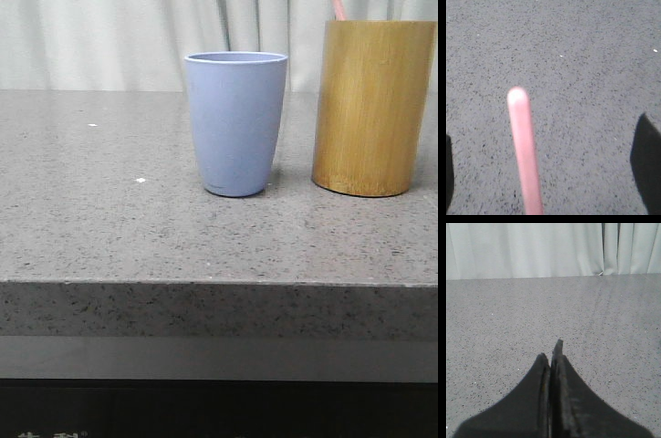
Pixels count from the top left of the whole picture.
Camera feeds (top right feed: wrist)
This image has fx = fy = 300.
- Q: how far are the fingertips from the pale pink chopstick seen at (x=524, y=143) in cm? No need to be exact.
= 1
